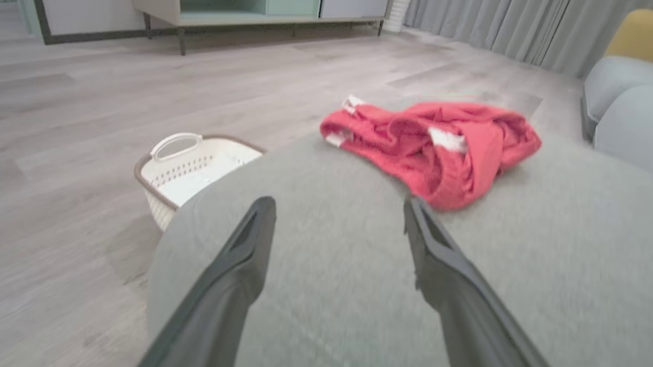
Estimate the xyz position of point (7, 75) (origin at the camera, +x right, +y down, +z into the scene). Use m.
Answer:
(-1.173, -0.396, 1.172)

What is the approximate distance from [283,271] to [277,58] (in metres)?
1.83

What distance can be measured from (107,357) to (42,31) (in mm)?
1640

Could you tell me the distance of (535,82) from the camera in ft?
8.00

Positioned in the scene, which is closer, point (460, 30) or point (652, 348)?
point (652, 348)

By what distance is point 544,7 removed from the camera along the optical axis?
292.3cm

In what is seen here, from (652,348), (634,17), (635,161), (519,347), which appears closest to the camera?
(519,347)

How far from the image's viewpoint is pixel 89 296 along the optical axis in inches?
21.89

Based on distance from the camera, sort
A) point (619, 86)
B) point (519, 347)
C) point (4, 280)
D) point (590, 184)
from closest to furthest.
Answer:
point (519, 347)
point (590, 184)
point (4, 280)
point (619, 86)

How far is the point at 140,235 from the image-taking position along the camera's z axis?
0.68 meters

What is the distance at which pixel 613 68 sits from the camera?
1682 mm

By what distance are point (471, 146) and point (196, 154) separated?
0.64 meters

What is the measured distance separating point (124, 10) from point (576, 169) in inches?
79.44

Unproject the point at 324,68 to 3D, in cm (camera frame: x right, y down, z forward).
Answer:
(-1.1, -65.8, 183.9)

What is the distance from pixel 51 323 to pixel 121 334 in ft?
0.37

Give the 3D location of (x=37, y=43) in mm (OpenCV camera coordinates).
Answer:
(-1341, -651, 1482)

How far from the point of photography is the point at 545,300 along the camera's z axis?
0.20m

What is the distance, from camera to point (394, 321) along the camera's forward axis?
19.3 centimetres

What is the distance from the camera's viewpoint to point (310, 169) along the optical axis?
301 millimetres

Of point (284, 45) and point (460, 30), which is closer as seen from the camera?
point (284, 45)

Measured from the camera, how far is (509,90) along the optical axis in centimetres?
210.2

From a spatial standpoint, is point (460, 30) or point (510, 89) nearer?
point (510, 89)

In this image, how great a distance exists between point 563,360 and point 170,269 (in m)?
0.26
